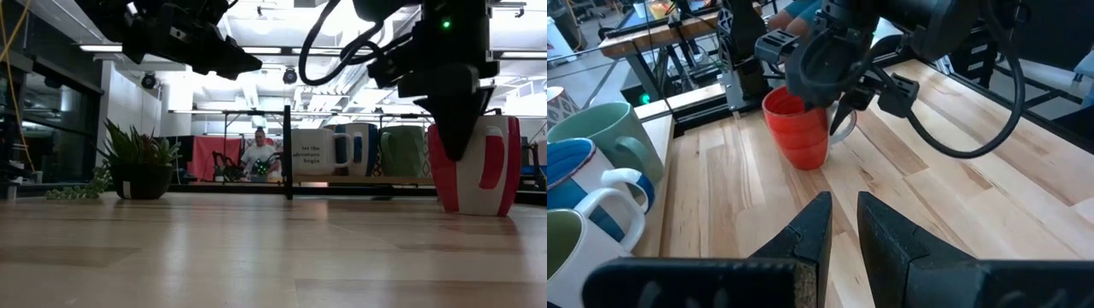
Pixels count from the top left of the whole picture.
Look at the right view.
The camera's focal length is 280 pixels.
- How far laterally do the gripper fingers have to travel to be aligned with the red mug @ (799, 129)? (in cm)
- left 3.9 centimeters
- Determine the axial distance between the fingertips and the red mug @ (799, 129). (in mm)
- about 237 millimeters
